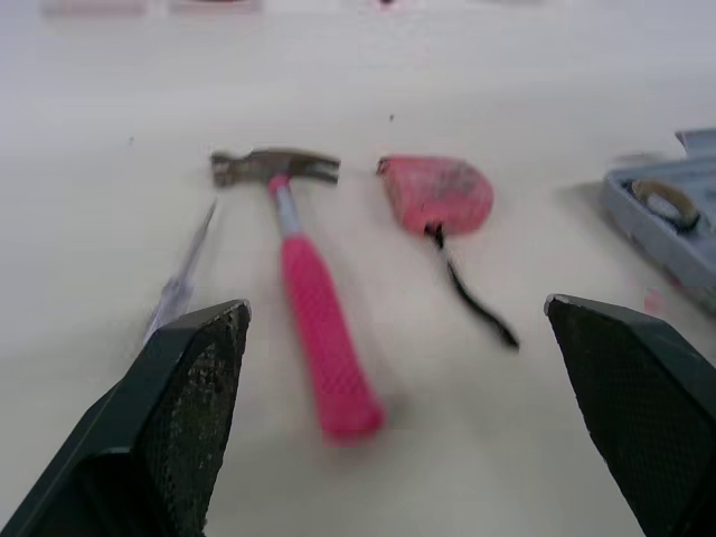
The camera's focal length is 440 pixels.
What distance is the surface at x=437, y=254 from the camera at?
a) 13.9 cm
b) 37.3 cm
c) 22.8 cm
c) 22.8 cm
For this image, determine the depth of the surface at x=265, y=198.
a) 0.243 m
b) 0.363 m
a) 0.243 m
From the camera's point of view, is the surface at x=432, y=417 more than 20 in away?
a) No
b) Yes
a) No
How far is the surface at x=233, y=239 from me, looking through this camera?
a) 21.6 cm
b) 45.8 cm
a) 21.6 cm
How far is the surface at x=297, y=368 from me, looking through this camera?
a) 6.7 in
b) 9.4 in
a) 6.7 in
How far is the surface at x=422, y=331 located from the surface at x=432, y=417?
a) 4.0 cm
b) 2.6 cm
a) 4.0 cm
